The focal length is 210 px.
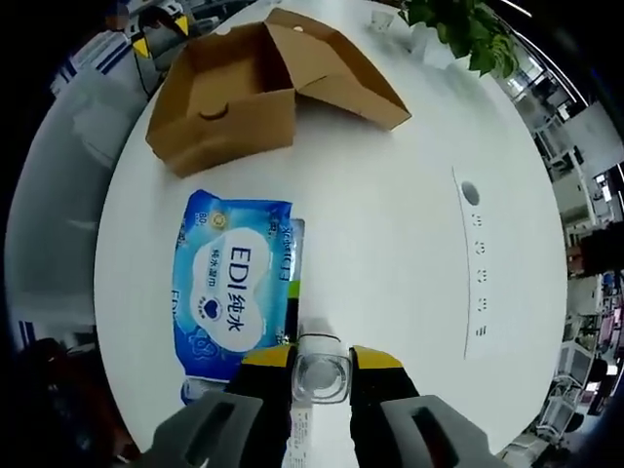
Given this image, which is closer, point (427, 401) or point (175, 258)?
point (427, 401)

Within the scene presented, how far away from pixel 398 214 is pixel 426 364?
193 mm

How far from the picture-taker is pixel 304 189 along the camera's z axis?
0.225 meters

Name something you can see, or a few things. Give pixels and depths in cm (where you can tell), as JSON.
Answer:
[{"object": "box", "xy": [234, 102], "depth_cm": 13.6}, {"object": "plant", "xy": [468, 29]}, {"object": "clear bottle", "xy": [321, 374]}, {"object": "wipes pack", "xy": [229, 288], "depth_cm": 16.4}]

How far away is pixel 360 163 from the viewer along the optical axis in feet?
0.786

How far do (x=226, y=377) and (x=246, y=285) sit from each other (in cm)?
9.1

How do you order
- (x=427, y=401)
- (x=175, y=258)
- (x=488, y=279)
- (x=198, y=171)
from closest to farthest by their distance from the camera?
1. (x=427, y=401)
2. (x=175, y=258)
3. (x=198, y=171)
4. (x=488, y=279)

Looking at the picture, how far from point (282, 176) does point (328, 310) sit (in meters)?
0.157

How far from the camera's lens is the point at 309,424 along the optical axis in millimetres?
128

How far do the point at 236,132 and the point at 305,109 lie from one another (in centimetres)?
12.5

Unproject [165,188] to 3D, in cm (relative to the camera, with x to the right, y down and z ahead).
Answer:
(-20.5, -8.1, 20.5)

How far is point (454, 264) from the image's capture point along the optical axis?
23.4 cm

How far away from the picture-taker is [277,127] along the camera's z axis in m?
0.189

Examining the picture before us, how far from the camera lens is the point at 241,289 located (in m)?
0.166

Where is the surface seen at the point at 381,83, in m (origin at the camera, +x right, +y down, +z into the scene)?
(0.091, -0.252, 0.225)

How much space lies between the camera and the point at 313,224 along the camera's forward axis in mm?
220

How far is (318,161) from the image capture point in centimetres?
23.3

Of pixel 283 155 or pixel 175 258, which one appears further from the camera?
pixel 283 155
